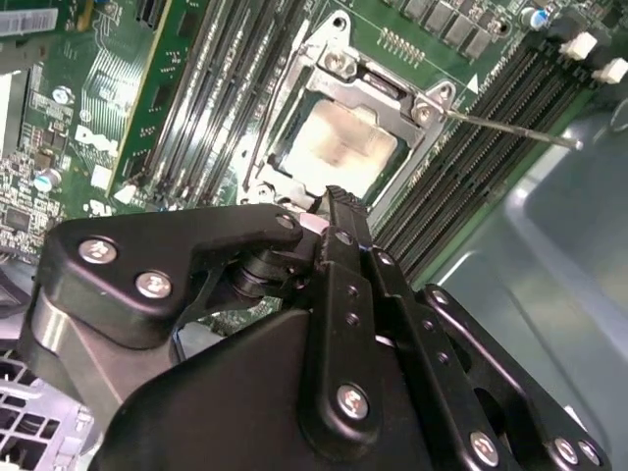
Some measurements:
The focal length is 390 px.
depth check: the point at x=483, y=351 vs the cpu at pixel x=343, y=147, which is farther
the cpu at pixel x=343, y=147

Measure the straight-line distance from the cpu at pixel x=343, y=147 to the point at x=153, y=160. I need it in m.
0.090 m

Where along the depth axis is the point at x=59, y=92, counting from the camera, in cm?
16.8 cm

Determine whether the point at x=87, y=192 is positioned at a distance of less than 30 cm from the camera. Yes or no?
yes

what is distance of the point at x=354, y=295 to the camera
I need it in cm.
9.2 cm

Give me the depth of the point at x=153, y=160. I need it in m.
0.184 m

